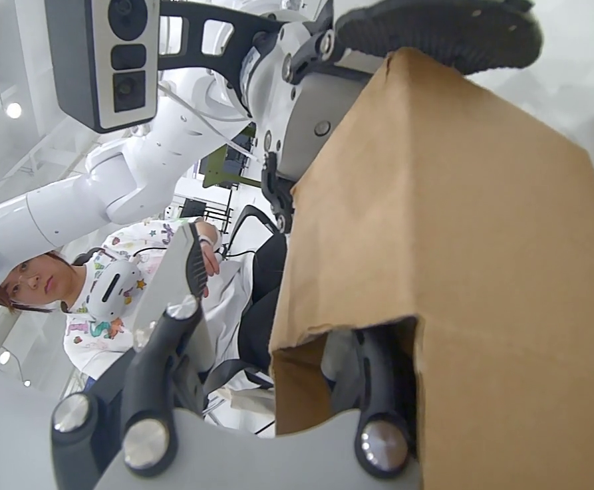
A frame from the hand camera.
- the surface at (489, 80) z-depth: 15 cm
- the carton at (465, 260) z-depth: 7 cm
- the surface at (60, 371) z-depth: 428 cm
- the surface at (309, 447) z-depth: 6 cm
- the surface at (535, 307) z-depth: 7 cm
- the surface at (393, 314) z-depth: 6 cm
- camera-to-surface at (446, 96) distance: 8 cm
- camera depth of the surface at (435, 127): 8 cm
